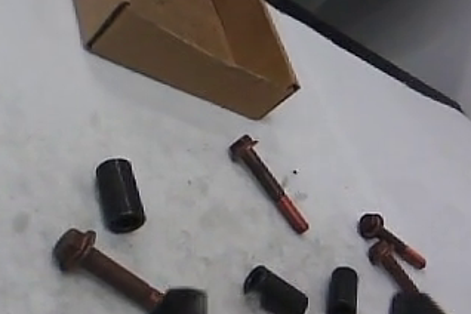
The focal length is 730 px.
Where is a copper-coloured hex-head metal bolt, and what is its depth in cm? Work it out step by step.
Position in the image: (76, 252)
Endpoints: (57, 241), (151, 285)
Span in pixels = sqrt((151 - 57)^2 + (285 - 241)^2) = 104 px
Physical span: about 4.7 cm
Distance = focal length * physical span / span in pixels = 730 * 4.7 / 104 = 33.0 cm
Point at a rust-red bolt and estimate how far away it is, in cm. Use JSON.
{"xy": [382, 252], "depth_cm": 52.4}
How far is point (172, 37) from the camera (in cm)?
44.0
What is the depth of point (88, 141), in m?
0.379
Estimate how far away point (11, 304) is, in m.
0.285
